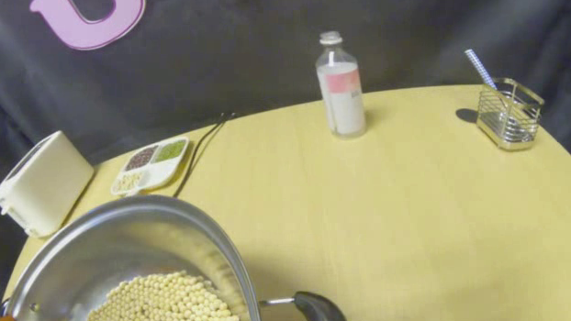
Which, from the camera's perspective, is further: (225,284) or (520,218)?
(520,218)

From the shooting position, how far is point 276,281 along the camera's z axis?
29.5 centimetres

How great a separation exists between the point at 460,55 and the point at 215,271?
66.5cm

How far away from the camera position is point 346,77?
42.0 centimetres

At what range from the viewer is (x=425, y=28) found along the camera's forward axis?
0.508 metres

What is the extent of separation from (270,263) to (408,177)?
0.739ft

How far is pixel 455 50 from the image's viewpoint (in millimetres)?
532

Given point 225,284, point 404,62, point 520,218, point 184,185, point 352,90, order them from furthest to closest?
1. point 404,62
2. point 184,185
3. point 352,90
4. point 520,218
5. point 225,284

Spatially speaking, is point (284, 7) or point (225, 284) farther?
point (284, 7)

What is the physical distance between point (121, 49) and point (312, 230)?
0.561 m

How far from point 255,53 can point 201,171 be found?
28.7 centimetres

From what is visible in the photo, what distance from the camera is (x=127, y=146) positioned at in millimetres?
698

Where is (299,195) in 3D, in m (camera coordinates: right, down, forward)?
(0.020, 0.054, 0.401)

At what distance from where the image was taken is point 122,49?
1.699 feet

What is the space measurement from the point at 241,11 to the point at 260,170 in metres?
0.349

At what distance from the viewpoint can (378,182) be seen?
1.265 feet

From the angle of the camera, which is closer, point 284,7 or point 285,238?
point 285,238

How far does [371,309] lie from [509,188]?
271 millimetres

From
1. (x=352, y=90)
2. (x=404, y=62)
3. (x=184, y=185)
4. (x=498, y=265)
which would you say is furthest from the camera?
(x=404, y=62)

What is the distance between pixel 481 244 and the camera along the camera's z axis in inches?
10.47

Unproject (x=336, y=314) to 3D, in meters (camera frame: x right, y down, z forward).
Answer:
(0.023, 0.077, 0.114)

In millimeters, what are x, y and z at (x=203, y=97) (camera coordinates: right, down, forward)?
(-179, -165, 631)

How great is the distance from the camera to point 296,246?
330 mm
